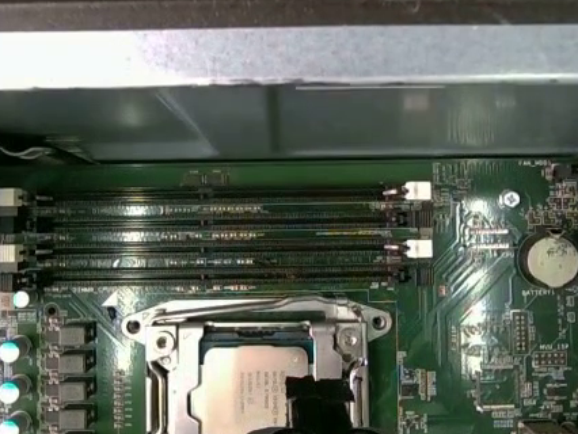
**Question:** How distant is pixel (552, 31) from pixel (281, 61) (inches)?
**Answer:** 1.2 inches

**Question:** I want to know how far pixel (288, 3) is from the camera. (in inches)
**Answer:** 2.4 inches

**Question:** If you measured from the camera, would pixel (76, 338) or pixel (160, 15) be closer?
**Answer:** pixel (160, 15)

**Question:** Is pixel (76, 346) further back in the scene than pixel (281, 61)? (yes/no)
**Answer:** yes

**Question:** Compare the depth of pixel (552, 31) and pixel (136, 285); which is closer to the camera?
**Answer:** pixel (552, 31)

**Question:** If you stretched a string from pixel (288, 3) straight to pixel (160, 15), how long would it be (inches)?
**Answer:** 0.6 inches

